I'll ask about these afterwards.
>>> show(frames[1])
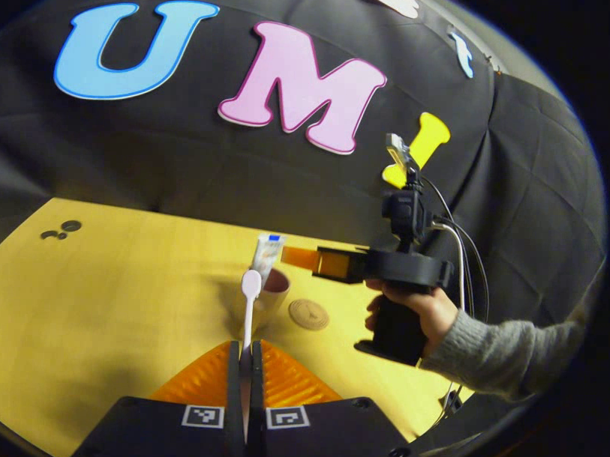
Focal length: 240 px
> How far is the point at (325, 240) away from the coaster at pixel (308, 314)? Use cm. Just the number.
35.8
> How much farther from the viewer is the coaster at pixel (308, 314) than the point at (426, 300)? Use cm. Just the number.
24.7
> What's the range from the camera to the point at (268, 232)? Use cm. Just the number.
67.4
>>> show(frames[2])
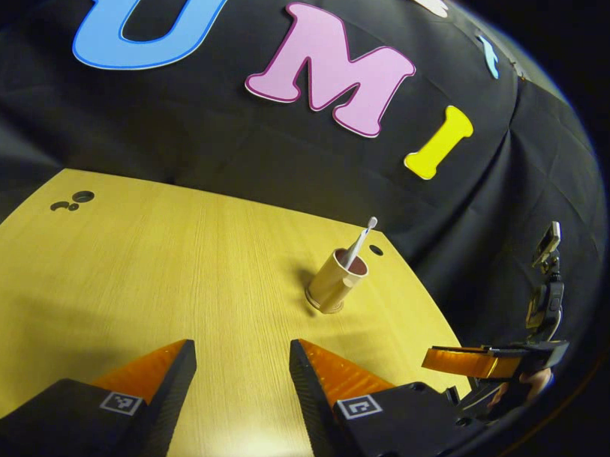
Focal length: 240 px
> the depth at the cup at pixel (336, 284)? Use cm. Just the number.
40.9
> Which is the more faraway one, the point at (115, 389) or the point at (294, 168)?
point at (294, 168)
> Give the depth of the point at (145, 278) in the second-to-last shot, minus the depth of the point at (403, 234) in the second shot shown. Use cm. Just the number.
-53.4
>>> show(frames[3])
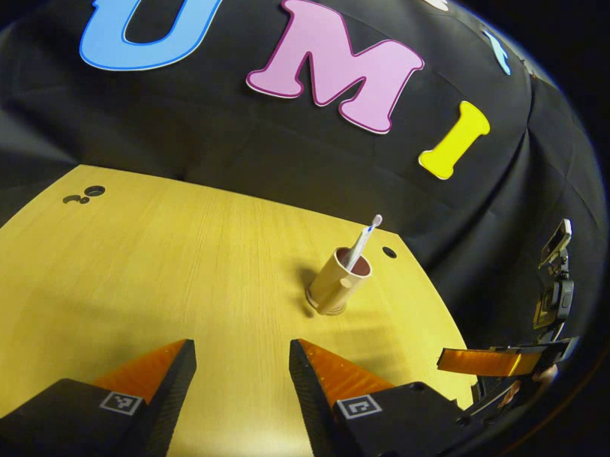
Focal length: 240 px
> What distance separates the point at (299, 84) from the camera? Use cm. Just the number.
41.0
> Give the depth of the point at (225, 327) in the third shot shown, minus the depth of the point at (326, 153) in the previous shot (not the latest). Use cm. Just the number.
-25.6
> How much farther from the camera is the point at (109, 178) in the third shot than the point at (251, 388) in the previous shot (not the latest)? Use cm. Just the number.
20.8
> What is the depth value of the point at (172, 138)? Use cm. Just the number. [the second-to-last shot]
42.1
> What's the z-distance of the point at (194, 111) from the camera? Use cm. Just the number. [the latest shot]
40.7
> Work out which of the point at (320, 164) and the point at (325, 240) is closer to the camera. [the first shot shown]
point at (320, 164)
